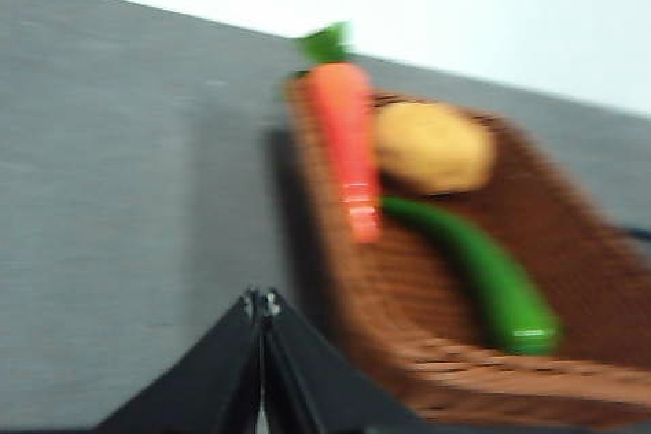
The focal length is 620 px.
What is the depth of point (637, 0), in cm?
78.1
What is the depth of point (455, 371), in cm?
23.2
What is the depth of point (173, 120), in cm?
48.3
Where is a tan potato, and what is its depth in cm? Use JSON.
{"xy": [433, 147], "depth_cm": 42.8}
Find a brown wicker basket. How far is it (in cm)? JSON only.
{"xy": [466, 378], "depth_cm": 23.2}
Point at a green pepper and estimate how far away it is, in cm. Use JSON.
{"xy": [521, 320], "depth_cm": 31.2}
